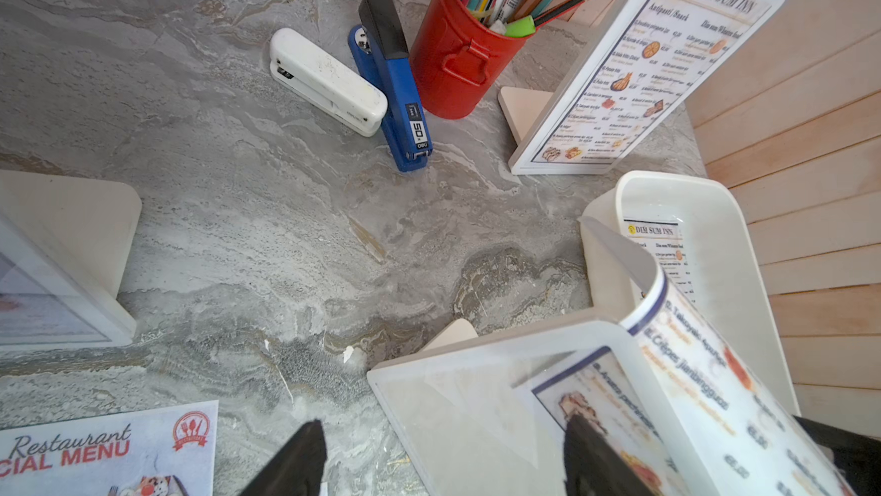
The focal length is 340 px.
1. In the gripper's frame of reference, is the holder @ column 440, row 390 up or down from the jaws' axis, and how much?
8.2cm down
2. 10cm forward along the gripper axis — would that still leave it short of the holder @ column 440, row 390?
nope
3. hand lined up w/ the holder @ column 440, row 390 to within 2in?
nope
